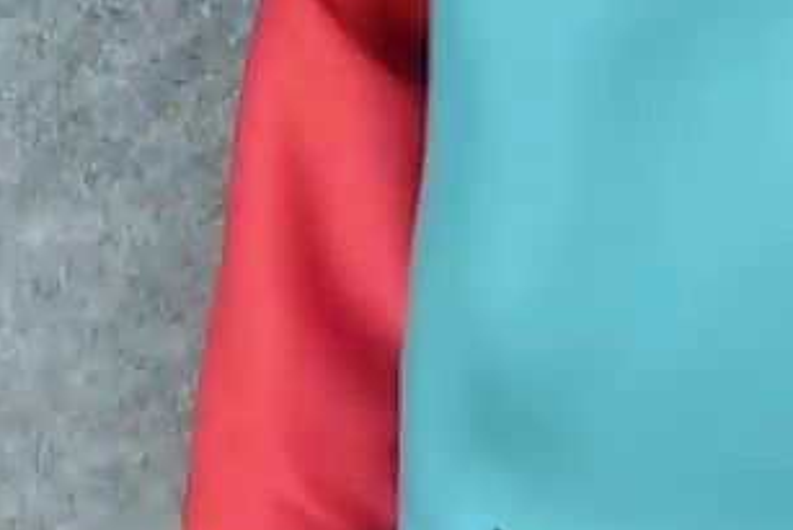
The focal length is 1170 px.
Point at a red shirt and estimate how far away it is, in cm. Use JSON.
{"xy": [306, 228], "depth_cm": 17.7}
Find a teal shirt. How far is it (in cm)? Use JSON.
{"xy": [771, 277], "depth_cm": 18.9}
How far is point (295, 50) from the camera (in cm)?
16.5
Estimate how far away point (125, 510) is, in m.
0.238
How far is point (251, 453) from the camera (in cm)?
19.5
